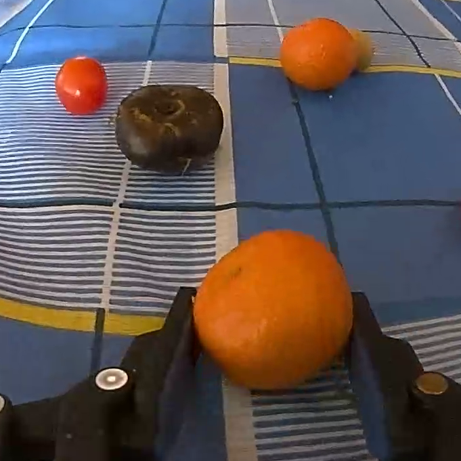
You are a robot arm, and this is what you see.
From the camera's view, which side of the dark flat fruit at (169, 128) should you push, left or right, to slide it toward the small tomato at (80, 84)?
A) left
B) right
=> B
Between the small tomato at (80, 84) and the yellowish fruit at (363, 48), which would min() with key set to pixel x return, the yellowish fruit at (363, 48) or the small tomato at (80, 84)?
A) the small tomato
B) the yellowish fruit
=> A
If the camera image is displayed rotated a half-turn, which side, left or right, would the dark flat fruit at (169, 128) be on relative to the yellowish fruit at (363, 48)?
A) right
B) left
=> A
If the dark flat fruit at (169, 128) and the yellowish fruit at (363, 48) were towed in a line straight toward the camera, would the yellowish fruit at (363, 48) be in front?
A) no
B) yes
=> A
